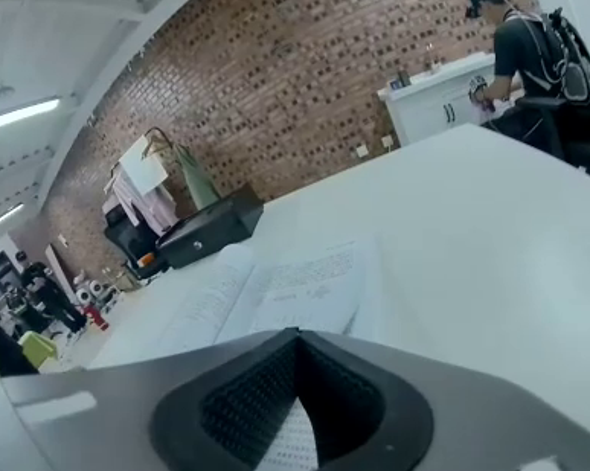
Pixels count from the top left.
How far is the point at (x=328, y=107) from the point at (x=179, y=291), in meters? A rough figure will do. 1.9 m
please estimate depth for the point at (x=295, y=145)
Measure in meters. A rough figure will do. 2.1 m
distance the point at (x=177, y=179) and the point at (x=295, y=145)
Measure in meters. A rough figure will do. 1.5 m
Determine the distance from the point at (x=237, y=166) to the point at (x=169, y=87). Measure in meters. A rough figure will do. 1.1 m
Compute the depth of the point at (x=237, y=166) in camera coordinates. Measure in meters. A rough figure will do. 2.3 m
how far away is the point at (x=177, y=179) from the camera in this shot
Measure in meters. A rough figure will do. 2.5 m
Going by depth from the camera, is the point at (x=179, y=291) the nearer one relative to the point at (x=328, y=107)? Write 1 for yes and 0 for no. 1
Where along the depth axis is the point at (x=169, y=87), counting from the camera, in meters? A rough figure will do. 1.9 m
